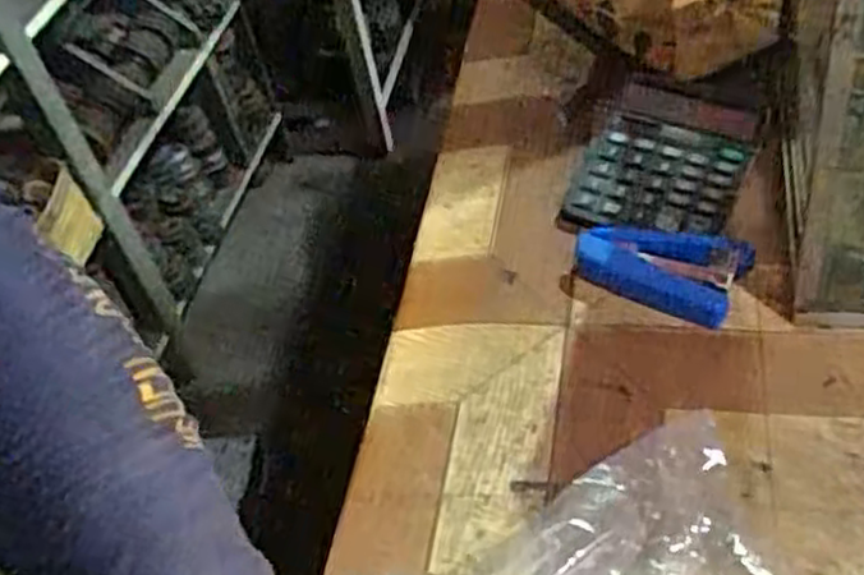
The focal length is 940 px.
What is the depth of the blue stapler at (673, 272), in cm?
63.7
